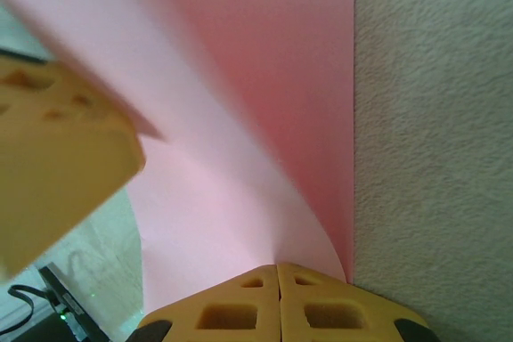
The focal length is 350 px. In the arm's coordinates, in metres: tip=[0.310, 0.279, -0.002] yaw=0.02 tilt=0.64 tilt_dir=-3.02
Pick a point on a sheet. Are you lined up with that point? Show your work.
Sheet: at (267, 75)
Going straight down, the gripper lands at: (285, 279)
Offset right in the image ≈ -0.003 m
Offset up in the image ≈ 0.056 m
Image right, in the arm's axes = (cos(yaw), sin(yaw)) = (cos(0.02), sin(0.02)) = (1.000, 0.020)
Image up, in the arm's axes = (-sin(yaw), cos(yaw)) = (-0.020, 1.000)
Move = offset right * image right + offset up * image up = -0.003 * (1.000, 0.020) + 0.056 * (-0.020, 1.000) = (-0.004, 0.056) m
Target = tip + move = (0.310, 0.279) + (-0.004, 0.056) = (0.306, 0.335) m
Distance to move = sqrt((-0.004)^2 + 0.056^2) = 0.056 m
Lined up (within 0.02 m)? 0.056 >= 0.02, so no
